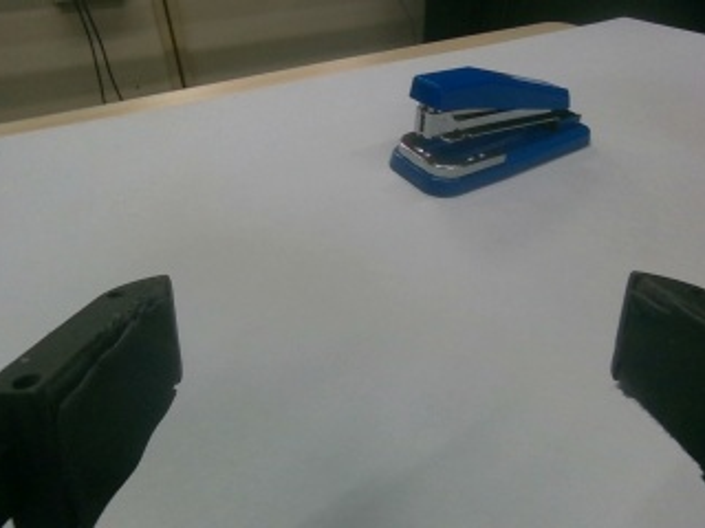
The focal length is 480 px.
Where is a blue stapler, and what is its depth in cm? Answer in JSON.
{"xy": [499, 124], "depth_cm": 28.5}
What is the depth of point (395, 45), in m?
1.705
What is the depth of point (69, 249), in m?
0.236
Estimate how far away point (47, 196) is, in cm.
27.5
